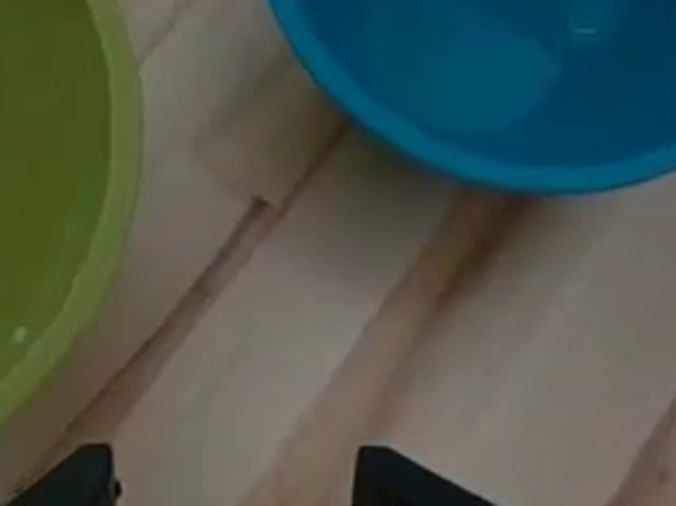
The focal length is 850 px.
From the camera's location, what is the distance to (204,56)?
298mm

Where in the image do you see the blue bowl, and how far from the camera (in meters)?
[536,11], 0.317 meters

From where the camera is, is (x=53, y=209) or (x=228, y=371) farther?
(x=228, y=371)

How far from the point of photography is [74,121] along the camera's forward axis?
0.22m

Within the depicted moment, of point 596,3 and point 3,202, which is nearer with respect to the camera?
point 3,202

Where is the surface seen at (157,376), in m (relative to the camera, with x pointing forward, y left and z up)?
(0.263, 0.057, -0.039)

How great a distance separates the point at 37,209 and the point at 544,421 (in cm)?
17.3

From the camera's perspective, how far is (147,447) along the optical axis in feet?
0.84

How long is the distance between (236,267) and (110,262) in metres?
0.09

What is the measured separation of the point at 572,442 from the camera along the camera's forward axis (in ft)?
0.93

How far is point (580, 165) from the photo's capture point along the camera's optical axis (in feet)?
0.79

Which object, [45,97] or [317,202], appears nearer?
[45,97]

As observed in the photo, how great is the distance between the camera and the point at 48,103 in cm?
23.3

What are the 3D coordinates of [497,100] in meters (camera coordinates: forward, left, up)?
(0.307, -0.051, 0.050)

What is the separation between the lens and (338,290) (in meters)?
0.28

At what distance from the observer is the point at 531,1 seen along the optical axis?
317 millimetres

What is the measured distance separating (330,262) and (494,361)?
0.204 ft

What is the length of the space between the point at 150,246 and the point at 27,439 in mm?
74
